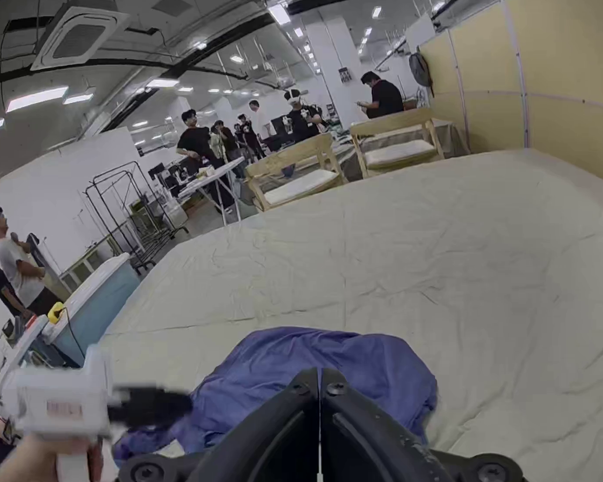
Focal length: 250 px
Q1. Can you see whether the spot at pixel (213, 392) or the spot at pixel (163, 190) is farther from the camera?
A1. spot at pixel (163, 190)

Q2. From this vantage point, how far off is the spot at pixel (219, 396), in mm? Leave out the unit.
A2. 375

Q3. distance from camera to the spot at pixel (430, 73), in mm? Leave out the unit.
A3. 2294

Q4. distance the spot at pixel (213, 392) and the spot at pixel (219, 396)
In mm, please. Leave out the unit.
A4. 19

Q5. Estimate the distance from the camera to the spot at pixel (458, 306). In mm, please. Leave out the unit.
A5. 347

Q6. distance camera the spot at pixel (383, 433)
In mm, please. Leave out the unit.
A6. 62

Q7. How far does the spot at pixel (311, 161) lie from the point of view of this shot, in mm? Leave out the unit.
A7. 2055

